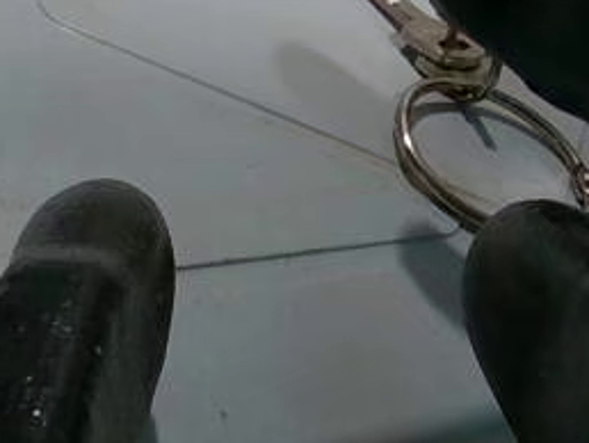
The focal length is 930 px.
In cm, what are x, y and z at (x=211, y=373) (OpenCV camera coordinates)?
(-1.0, 1.8, 11.2)

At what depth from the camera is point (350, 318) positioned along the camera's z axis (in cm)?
12.7

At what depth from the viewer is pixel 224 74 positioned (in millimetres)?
161

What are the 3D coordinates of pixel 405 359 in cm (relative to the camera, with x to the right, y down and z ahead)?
(1.5, 1.8, 12.5)

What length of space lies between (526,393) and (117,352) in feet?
0.145

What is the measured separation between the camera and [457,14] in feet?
0.499

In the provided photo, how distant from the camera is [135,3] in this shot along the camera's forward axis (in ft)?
0.553

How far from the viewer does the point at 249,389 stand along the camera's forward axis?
0.366ft

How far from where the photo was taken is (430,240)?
14.6 centimetres

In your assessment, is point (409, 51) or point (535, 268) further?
point (409, 51)

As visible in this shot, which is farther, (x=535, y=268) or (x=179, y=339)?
(x=179, y=339)

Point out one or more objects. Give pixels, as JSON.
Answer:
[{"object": "ring", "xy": [489, 147]}]

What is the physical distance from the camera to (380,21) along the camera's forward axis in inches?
7.68

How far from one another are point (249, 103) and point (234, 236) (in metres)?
0.034

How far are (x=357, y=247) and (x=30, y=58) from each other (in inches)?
2.37

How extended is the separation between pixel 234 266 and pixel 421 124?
5.9cm

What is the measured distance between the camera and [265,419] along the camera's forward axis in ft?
0.360

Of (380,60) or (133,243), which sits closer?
(133,243)
